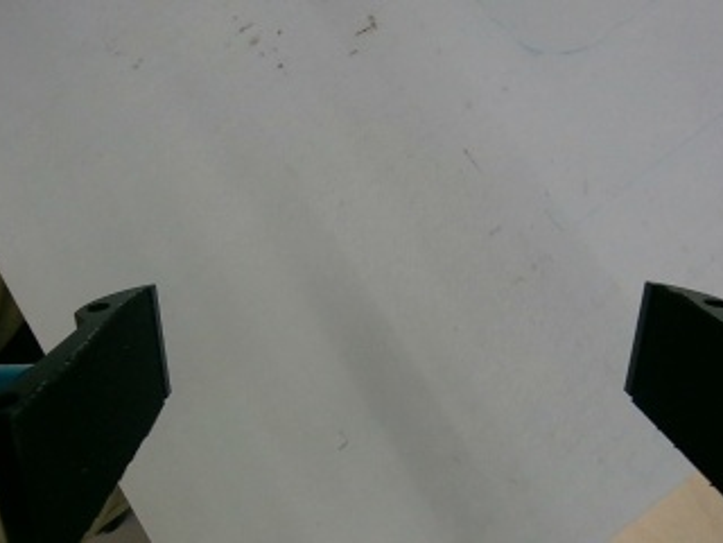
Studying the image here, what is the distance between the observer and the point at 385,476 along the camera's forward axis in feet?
0.76

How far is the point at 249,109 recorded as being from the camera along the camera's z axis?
0.27 meters

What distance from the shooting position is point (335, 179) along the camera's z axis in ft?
0.85

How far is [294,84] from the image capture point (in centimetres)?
27.0

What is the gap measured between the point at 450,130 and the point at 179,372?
18.8 centimetres

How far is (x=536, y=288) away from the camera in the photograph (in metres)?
0.25

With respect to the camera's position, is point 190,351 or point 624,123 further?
point 624,123

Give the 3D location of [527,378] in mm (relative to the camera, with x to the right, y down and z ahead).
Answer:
(80, 52, 241)

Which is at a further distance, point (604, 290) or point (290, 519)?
point (604, 290)

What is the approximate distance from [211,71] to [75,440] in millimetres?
250

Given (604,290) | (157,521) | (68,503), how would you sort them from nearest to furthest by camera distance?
(68,503) < (157,521) < (604,290)

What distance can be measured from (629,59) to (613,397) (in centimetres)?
18.0

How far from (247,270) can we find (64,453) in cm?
18.9

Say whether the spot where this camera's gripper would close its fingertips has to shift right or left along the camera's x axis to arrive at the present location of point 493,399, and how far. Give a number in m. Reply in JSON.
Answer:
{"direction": "right", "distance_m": 0.059}

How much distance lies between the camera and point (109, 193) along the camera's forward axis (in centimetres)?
25.9

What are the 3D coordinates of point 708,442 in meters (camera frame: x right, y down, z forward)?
(0.055, 0.027, 0.080)

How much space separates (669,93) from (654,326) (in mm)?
233

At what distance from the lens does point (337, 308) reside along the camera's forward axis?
247 millimetres

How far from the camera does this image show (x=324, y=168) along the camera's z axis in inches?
10.28

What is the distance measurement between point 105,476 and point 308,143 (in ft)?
0.70

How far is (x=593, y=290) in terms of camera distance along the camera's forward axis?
24.9cm

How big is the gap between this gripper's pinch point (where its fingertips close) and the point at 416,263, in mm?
141

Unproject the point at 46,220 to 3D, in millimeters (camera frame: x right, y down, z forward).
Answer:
(-170, -27, 256)

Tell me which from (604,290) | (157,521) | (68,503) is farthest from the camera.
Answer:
(604,290)

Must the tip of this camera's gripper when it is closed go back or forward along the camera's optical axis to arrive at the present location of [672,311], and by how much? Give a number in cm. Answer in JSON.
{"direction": "back", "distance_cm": 2.5}

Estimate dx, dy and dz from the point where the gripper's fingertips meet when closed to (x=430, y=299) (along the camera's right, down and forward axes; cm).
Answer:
(3.0, 0.8, 13.5)

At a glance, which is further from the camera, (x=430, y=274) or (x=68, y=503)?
(x=430, y=274)
